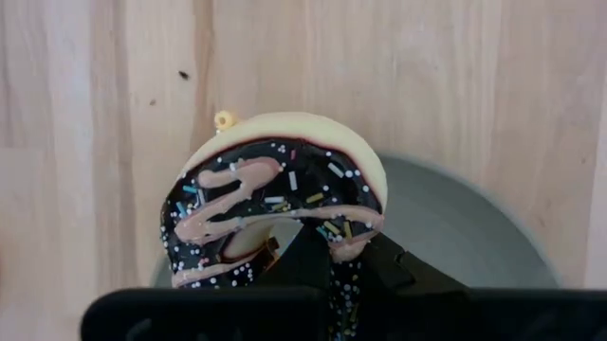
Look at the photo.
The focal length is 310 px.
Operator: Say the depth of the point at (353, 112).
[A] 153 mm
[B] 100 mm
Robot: A
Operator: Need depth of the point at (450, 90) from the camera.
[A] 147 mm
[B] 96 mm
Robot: A
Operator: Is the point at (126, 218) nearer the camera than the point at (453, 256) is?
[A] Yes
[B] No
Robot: B
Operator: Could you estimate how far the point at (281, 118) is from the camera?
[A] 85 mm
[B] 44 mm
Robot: A
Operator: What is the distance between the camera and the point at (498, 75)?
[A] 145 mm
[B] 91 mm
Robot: A
